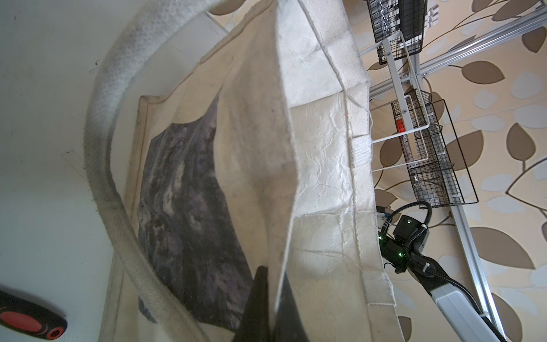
the surface at (53, 302) distance from viewpoint: 19.6 cm
the surface at (487, 311) distance from viewpoint: 55.8 cm
the surface at (78, 331) distance from viewpoint: 20.4 cm
the surface at (410, 68) distance from viewpoint: 72.4 cm
the surface at (399, 11) distance from viewpoint: 37.0 cm
the surface at (347, 215) distance from viewpoint: 27.0 cm
the surface at (53, 302)–the surface at (487, 311) distance: 96.5 cm
depth to the surface at (59, 138): 22.5 cm
